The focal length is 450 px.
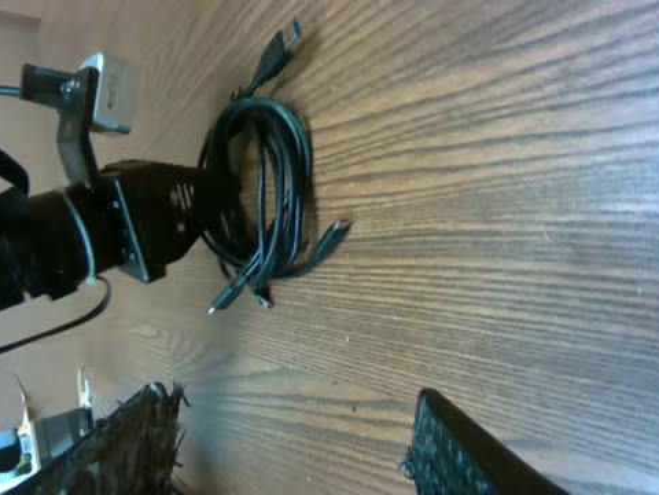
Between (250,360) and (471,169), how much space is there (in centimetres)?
24.3

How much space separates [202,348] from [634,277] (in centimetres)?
36.5

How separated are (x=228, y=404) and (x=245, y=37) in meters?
0.309

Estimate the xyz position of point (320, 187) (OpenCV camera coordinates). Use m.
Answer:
(-0.006, -0.036, 0.272)

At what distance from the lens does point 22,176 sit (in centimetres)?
23.3

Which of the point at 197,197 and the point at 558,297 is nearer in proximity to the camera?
the point at 558,297

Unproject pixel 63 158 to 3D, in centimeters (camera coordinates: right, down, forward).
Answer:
(-16.2, -5.4, 25.9)

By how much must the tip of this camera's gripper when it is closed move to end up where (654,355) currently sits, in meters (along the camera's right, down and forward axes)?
(0.117, 0.002, 0.063)

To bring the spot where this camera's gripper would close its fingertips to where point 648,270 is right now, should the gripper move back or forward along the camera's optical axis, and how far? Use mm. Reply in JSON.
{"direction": "forward", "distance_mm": 61}

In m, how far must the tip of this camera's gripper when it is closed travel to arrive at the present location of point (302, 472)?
0.267

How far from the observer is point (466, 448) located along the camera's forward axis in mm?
68

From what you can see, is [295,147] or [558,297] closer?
[558,297]

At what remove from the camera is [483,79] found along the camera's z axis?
18.9cm

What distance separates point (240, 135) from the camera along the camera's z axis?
12.92 inches

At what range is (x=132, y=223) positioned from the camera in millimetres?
250

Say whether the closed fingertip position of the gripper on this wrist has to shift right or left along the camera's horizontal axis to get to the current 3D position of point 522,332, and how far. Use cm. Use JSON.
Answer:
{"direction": "right", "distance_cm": 8.6}

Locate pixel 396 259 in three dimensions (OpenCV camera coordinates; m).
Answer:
(0.034, 0.006, 0.236)

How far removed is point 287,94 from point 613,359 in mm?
223

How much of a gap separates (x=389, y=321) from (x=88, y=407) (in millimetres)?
879

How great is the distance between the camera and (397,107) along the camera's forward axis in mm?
223

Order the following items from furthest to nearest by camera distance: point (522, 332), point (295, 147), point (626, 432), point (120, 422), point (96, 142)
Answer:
point (96, 142) > point (295, 147) > point (522, 332) > point (626, 432) > point (120, 422)

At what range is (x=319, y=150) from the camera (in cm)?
26.9

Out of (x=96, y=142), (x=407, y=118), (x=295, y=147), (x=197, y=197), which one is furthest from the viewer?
(x=96, y=142)

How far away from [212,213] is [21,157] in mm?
733

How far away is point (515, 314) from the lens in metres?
0.192

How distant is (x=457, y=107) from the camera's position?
0.199 meters

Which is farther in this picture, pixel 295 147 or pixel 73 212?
pixel 295 147
